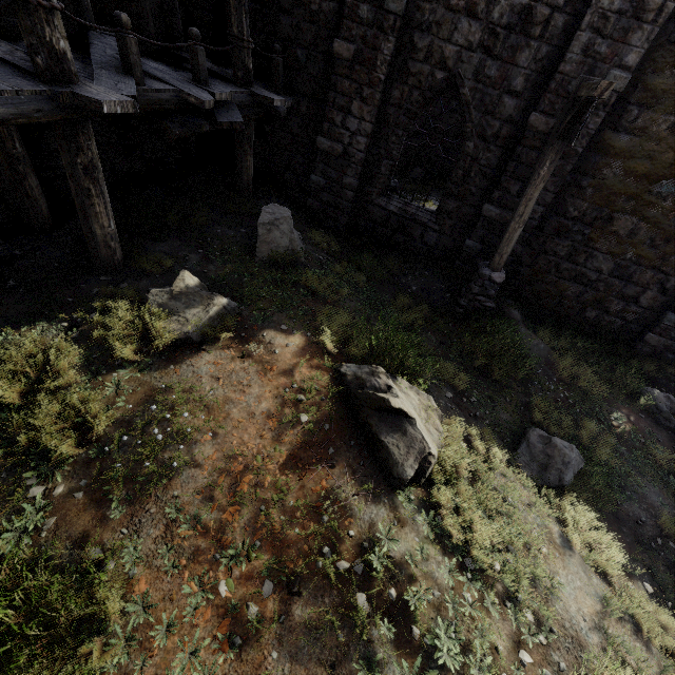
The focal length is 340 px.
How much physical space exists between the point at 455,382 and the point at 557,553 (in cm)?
297

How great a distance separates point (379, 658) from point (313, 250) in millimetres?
7180

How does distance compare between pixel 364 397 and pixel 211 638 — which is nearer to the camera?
pixel 211 638

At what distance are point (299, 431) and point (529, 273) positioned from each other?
8.30 meters

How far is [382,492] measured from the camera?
383cm

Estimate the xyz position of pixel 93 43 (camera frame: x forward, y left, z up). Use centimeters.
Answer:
(561, 406, 488)

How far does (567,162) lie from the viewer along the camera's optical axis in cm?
756

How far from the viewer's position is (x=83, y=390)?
3.97 meters

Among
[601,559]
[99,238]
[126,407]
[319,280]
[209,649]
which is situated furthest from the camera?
[319,280]

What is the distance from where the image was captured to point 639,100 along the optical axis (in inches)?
271

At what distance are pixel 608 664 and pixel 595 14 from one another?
985 centimetres

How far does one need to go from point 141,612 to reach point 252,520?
109cm

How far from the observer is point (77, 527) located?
10.5 feet

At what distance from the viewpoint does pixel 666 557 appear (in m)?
5.23

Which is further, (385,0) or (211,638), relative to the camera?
(385,0)

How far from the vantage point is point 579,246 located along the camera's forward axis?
865cm

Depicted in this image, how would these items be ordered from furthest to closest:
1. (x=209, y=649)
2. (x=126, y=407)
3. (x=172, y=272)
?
(x=172, y=272), (x=126, y=407), (x=209, y=649)

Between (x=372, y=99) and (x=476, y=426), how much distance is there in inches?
305

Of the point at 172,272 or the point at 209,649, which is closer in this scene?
the point at 209,649

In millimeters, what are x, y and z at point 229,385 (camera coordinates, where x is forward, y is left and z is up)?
(4516, 1446, -642)

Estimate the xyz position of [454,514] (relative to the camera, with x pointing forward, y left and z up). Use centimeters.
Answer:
(388, -134, -203)

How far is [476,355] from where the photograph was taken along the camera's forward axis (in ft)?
23.6

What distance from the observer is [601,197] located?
7.95 metres
